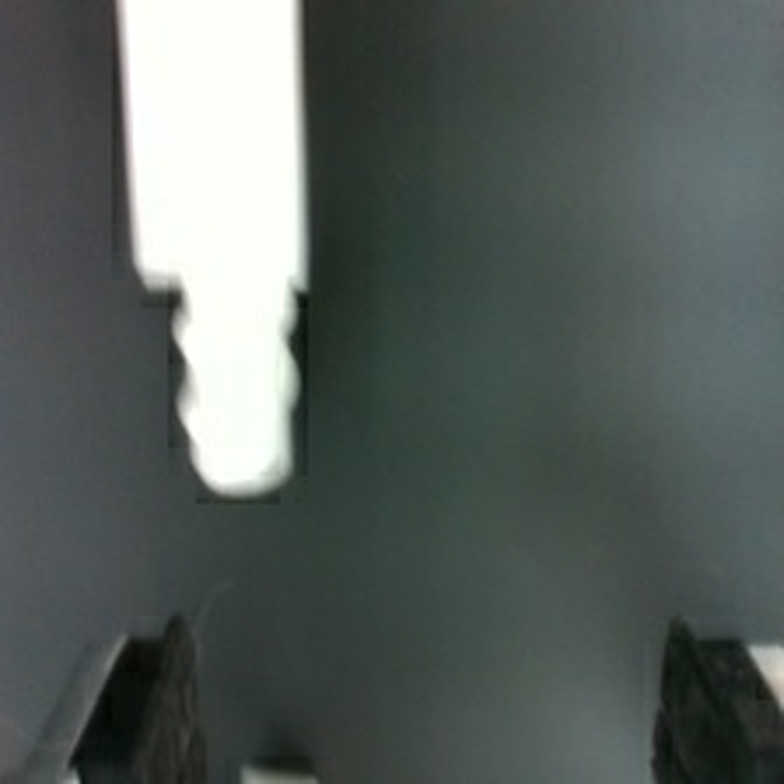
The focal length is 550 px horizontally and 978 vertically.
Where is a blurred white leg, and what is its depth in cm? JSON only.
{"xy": [218, 211], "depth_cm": 13.5}
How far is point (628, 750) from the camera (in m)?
0.17
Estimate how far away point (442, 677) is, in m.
0.16
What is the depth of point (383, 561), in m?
0.16
